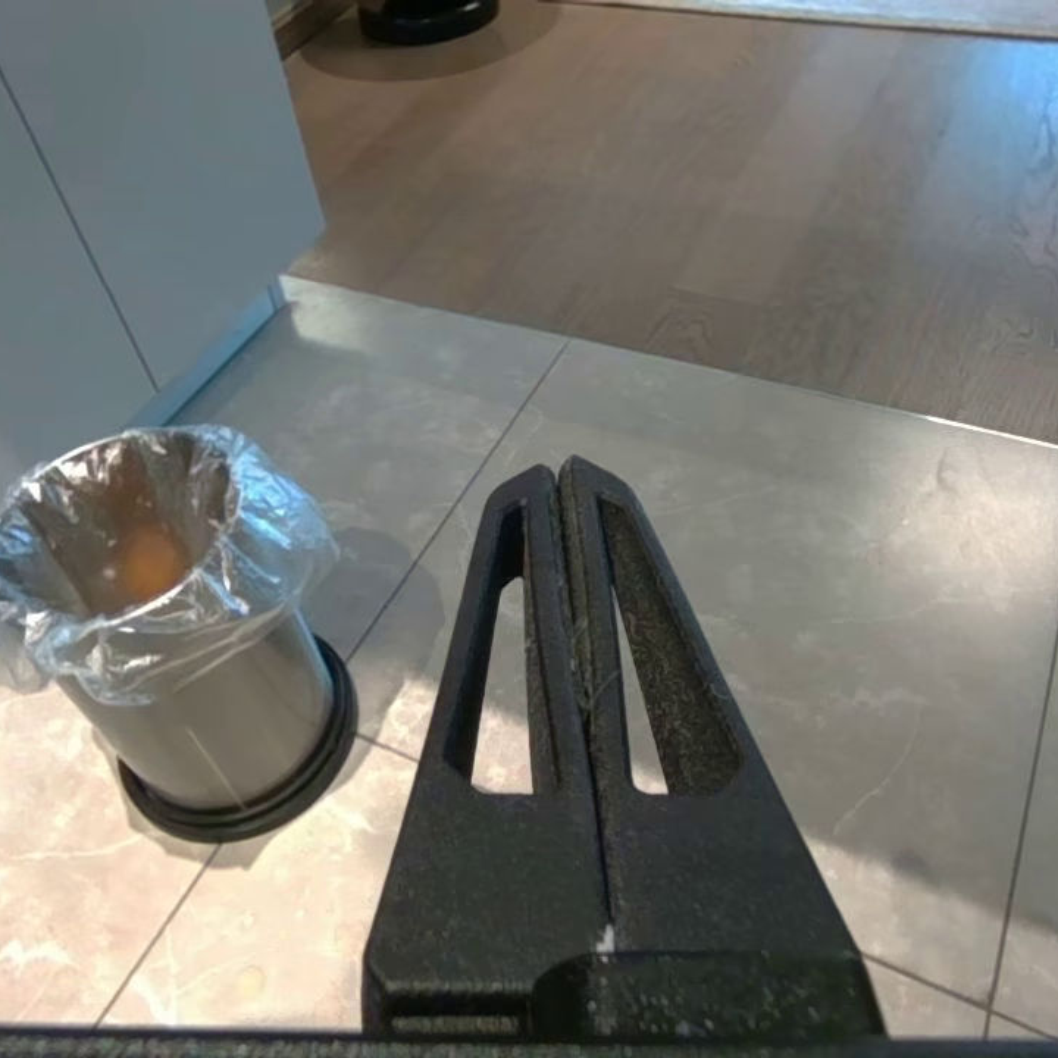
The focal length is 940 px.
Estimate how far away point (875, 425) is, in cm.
102.5
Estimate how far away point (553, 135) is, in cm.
150.3
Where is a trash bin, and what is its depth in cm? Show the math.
Location: (156, 553)
Opposite edges: (31, 471), (340, 763)
Apparent size = √((340 − 31)² + (763 − 471)²) = 425 px
Physical size ≈ 35.7 cm
Depth = focal length × physical size ÷ apparent size = 940 × 35.7 ÷ 425 = 79.0 cm
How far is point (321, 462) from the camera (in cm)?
110.2
